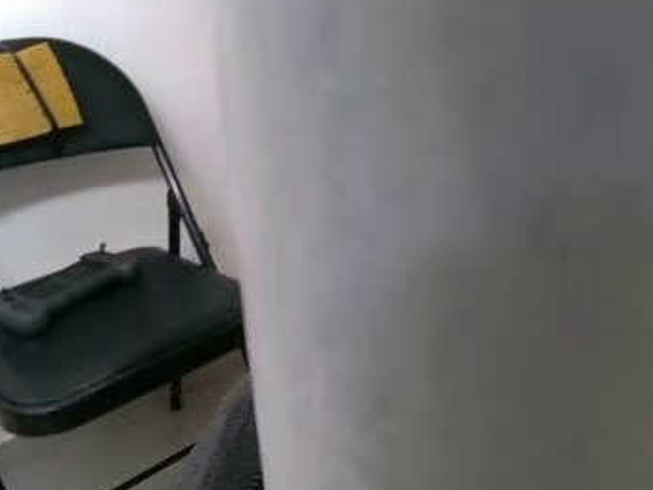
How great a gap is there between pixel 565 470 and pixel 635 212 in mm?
20

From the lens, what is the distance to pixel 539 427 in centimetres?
5.3

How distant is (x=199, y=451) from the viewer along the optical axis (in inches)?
2.95

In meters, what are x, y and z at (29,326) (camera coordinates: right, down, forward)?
(-0.359, 0.101, 0.959)

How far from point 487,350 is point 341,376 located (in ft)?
0.038

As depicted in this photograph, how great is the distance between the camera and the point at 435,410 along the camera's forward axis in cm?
5.4

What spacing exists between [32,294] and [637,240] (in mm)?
1045

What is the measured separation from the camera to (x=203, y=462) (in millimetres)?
71

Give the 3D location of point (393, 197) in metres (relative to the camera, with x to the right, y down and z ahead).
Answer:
(0.005, -0.003, 0.051)

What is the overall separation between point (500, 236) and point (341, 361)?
1.6cm

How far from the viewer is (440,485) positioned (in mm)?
56

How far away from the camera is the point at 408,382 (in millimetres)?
54

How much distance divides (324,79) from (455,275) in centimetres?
1.6

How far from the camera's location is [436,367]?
53 millimetres

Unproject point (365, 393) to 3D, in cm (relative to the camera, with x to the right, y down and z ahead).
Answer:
(0.3, 1.1, 5.6)

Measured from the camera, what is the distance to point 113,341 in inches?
37.05

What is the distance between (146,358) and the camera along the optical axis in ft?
2.985
